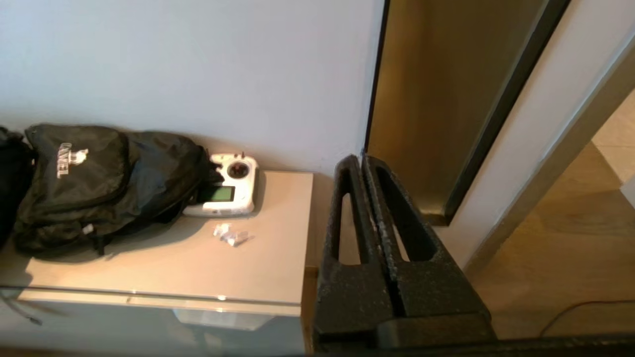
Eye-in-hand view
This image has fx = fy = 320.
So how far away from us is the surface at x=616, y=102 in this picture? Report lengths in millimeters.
613
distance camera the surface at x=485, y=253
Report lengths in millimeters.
1136
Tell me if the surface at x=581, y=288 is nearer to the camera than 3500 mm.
yes
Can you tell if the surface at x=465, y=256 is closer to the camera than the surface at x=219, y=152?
no
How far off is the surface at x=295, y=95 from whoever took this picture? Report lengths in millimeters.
688
